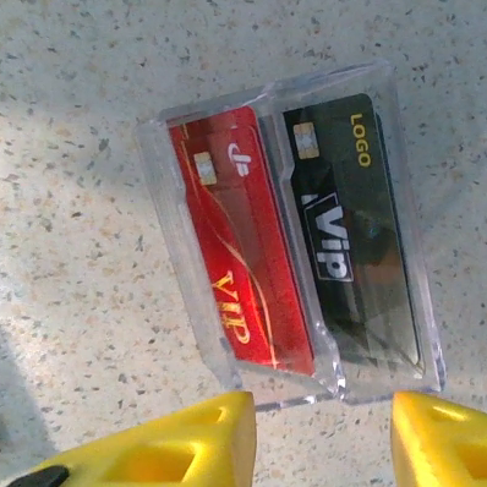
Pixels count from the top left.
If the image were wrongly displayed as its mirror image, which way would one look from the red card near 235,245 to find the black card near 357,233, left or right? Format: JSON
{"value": "left"}
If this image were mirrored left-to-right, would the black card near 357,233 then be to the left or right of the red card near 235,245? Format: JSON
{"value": "left"}
